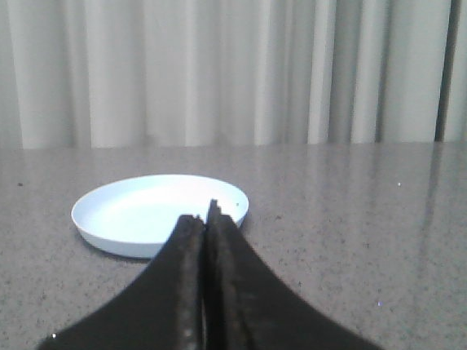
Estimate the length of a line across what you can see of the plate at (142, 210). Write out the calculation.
Physical size ≈ 18.5 cm
Edge pixels: (80, 234), (241, 190)
Size in the image = √((241 − 80)² + (234 − 190)²) = 167 px
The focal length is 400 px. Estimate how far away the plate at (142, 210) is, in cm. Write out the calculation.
Distance = focal length × physical size / size in the image = 400 × 18.5 / 167 = 44.3 cm
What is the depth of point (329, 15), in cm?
71.4
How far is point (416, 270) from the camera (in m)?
0.332
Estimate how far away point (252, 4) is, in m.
0.717
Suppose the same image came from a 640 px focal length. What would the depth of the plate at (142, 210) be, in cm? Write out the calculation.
Distance = focal length × physical size / size in the image = 640 × 18.5 / 167 = 70.9 cm
